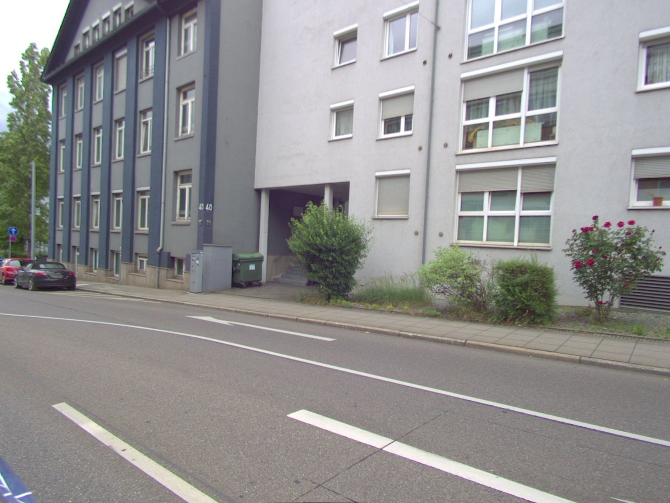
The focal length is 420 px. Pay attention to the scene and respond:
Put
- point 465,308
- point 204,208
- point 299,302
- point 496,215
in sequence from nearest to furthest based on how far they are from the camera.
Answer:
point 465,308 → point 496,215 → point 299,302 → point 204,208

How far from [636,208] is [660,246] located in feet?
3.27

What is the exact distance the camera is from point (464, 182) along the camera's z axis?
13.0 m

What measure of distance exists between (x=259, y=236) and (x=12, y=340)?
12535 mm

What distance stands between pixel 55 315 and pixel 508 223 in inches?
496

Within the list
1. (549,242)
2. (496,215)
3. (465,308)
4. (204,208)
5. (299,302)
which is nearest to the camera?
(465,308)

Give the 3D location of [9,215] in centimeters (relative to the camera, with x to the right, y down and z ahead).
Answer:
(-2899, -311, 3618)

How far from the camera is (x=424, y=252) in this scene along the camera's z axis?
44.4 ft

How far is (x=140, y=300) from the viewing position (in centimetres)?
1540

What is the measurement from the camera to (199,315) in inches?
449

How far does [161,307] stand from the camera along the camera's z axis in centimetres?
1325

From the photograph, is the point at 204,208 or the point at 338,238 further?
the point at 204,208

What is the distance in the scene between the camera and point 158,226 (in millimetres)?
19412

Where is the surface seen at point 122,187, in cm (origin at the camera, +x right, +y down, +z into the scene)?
(-1145, -332, 2208)

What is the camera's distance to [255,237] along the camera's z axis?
63.5 feet

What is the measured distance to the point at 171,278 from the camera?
1907 centimetres

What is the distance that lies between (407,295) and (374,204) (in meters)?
4.04

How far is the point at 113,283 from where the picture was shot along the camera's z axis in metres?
22.3

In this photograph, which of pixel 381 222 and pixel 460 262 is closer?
pixel 460 262

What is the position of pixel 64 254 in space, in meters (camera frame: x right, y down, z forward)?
(-17.89, 0.20, 27.06)

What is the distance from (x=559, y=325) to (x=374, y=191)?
7587 millimetres

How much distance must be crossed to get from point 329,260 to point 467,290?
4.22 metres

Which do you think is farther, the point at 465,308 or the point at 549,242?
the point at 549,242
